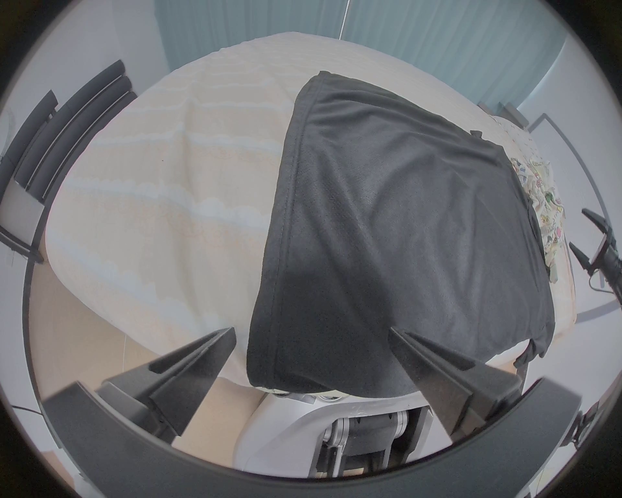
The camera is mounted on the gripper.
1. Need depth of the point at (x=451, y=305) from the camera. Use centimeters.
10.8 cm
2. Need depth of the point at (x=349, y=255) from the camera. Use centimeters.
10.9 cm
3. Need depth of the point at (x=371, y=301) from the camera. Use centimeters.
10.2 cm
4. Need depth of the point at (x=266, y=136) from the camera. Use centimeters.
14.3 cm
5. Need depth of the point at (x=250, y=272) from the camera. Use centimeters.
10.3 cm
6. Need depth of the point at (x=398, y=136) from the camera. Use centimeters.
16.6 cm
